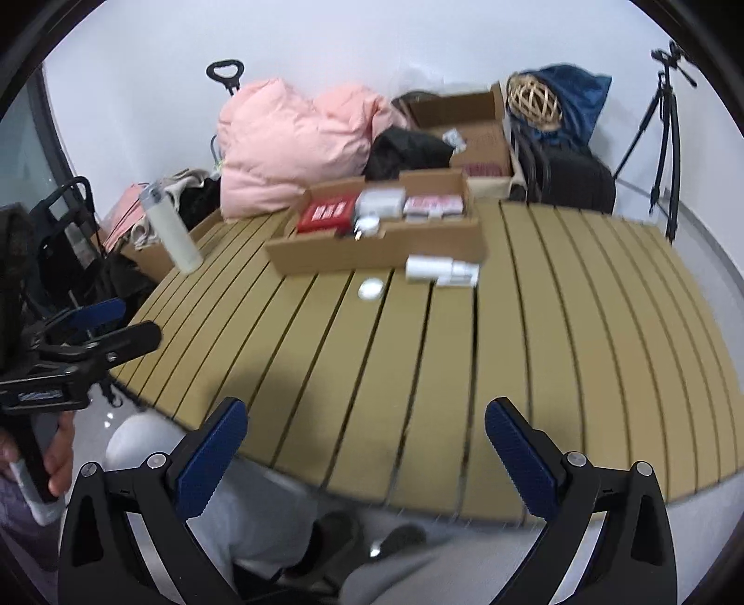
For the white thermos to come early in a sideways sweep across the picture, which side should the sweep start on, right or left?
Left.
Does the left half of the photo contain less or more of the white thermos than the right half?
More.
